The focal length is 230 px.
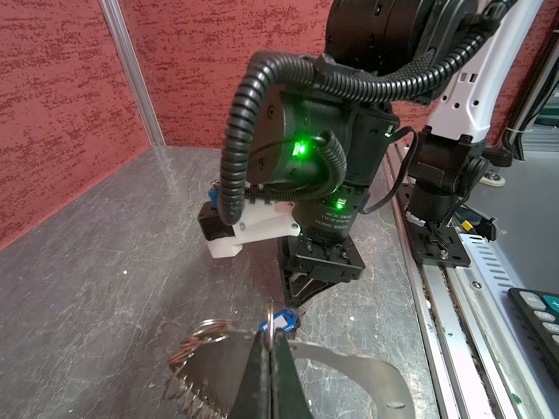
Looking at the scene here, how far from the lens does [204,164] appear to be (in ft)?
2.12

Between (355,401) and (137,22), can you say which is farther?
(137,22)

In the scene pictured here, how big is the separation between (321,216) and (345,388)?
0.567ft

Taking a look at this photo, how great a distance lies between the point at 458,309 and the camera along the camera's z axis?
0.30 m

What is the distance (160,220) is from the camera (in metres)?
0.47

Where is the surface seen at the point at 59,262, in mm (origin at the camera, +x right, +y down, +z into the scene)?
(-380, 86, 391)

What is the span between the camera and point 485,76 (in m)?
0.28

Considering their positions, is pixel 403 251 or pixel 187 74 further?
pixel 187 74

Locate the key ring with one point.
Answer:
(281, 321)

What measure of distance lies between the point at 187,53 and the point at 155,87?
0.16 meters

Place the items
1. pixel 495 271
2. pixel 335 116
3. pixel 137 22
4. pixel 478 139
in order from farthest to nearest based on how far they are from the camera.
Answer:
pixel 137 22 > pixel 495 271 > pixel 478 139 > pixel 335 116

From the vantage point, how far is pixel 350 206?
19.4 cm

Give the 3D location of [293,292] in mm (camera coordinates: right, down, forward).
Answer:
(15, 83, 254)

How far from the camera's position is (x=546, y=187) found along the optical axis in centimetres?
48.2

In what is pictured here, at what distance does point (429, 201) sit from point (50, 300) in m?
0.59

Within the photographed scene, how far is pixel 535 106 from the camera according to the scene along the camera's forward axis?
538 millimetres

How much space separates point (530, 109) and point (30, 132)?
3.551 feet

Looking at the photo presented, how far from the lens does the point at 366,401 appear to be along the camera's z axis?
0.774ft
